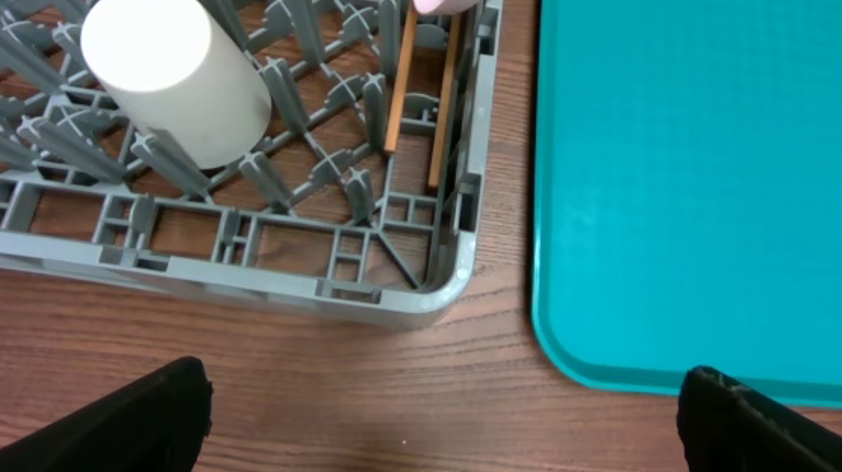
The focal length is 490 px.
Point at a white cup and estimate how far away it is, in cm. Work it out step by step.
Pixel: (165, 67)
Edges: (129, 117), (223, 30)
Span in the image = sqrt((223 - 129)^2 + (117 - 30)^2) = 128 px
Real span: about 6.2 cm
Depth = focal length * real span / span in the image = 490 * 6.2 / 128 = 23.7 cm
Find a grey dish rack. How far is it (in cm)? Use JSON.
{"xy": [356, 256], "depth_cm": 31.3}
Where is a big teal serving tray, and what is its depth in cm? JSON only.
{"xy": [718, 150], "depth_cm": 37.0}
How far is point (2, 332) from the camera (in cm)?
29.3
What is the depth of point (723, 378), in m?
0.084
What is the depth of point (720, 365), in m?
0.333
